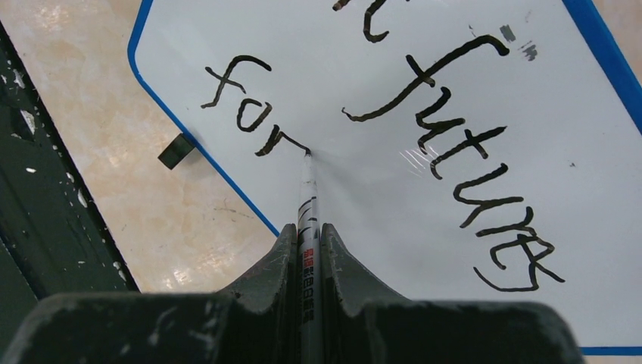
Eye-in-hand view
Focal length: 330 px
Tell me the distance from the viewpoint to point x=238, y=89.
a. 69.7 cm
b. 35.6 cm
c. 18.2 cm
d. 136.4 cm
c
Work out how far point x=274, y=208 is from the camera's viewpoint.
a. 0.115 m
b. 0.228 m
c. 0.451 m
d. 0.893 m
b
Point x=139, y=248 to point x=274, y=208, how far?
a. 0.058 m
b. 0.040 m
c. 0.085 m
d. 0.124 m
d
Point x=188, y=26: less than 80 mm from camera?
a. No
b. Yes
a
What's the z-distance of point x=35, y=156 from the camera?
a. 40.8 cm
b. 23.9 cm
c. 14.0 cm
b
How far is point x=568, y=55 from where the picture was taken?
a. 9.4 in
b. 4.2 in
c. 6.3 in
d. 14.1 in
b
